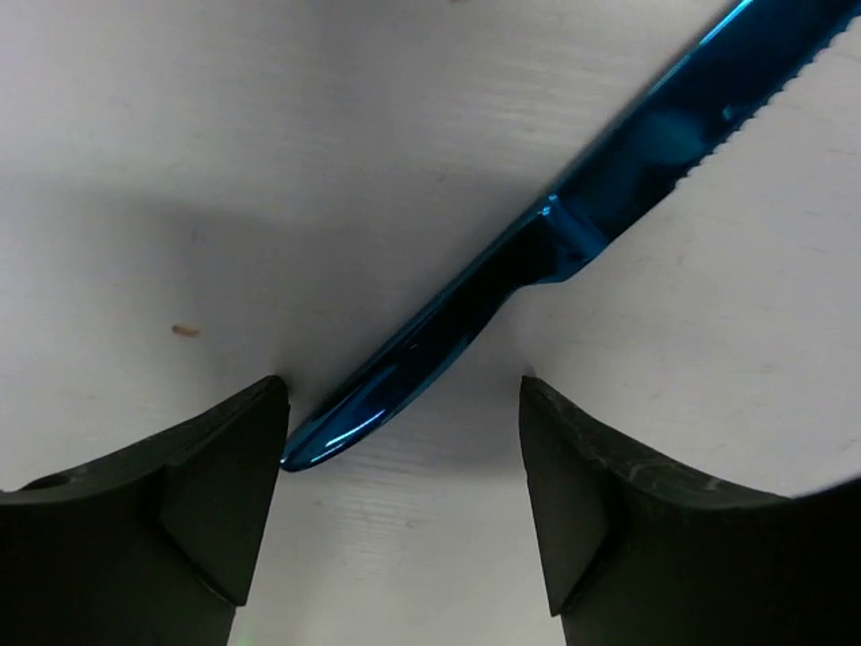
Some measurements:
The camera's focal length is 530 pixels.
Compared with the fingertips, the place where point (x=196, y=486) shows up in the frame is lower.
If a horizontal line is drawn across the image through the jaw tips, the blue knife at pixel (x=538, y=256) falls above it.
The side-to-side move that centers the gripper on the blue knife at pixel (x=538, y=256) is 3.2 cm right.
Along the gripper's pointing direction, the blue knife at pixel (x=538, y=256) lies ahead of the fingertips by 0.7 cm.
